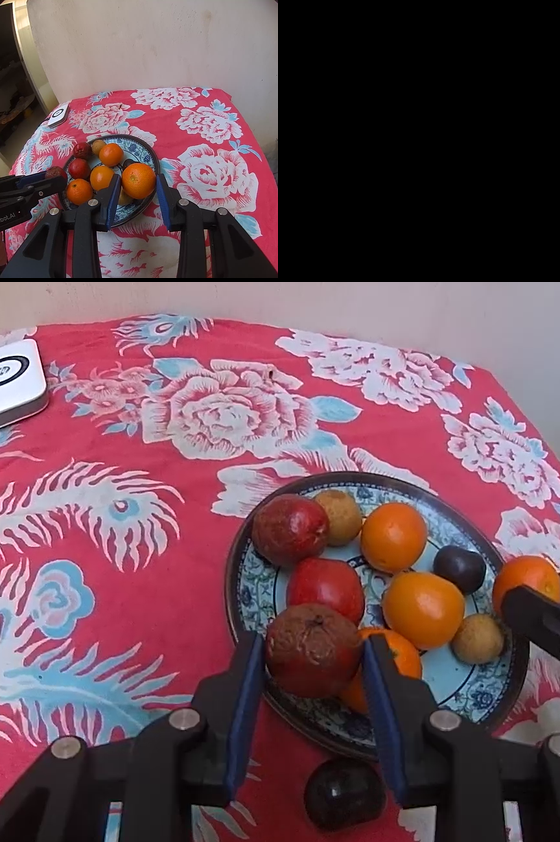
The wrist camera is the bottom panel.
Q: How much jaw opening does the wrinkled brown fruit at x=314, y=651 require? (in mm) Roughly is fine.
A: 28 millimeters
Q: Between the wrinkled brown fruit at x=314, y=651 and the red floral table at x=2, y=618, which is nearer the lens?
A: the wrinkled brown fruit
Q: How far off is the red floral table at x=2, y=618 from the wrinkled brown fruit at x=314, y=651? (in mm) Roughly is fine.
A: 131 millimeters
